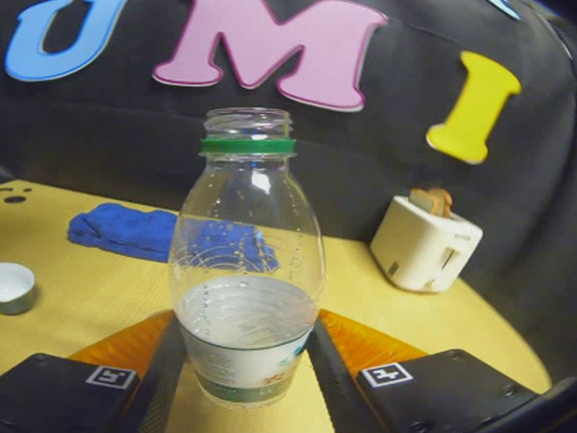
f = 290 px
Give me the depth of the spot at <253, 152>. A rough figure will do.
Looks like 9cm.
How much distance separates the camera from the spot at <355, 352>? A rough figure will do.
About 10cm from the camera.
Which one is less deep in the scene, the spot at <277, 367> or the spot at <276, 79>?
Should be the spot at <277, 367>.
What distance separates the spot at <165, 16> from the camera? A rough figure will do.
That's 38cm.
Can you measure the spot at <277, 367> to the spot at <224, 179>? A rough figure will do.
10cm or so.
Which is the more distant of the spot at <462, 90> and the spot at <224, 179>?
Farther: the spot at <462, 90>
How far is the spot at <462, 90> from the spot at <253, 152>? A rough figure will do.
The distance is about 70cm.
